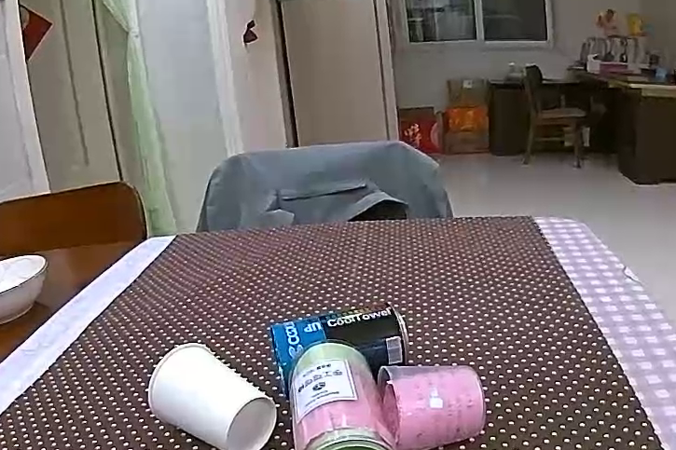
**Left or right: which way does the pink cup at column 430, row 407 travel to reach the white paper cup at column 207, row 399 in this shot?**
left

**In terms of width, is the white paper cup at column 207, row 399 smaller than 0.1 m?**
yes

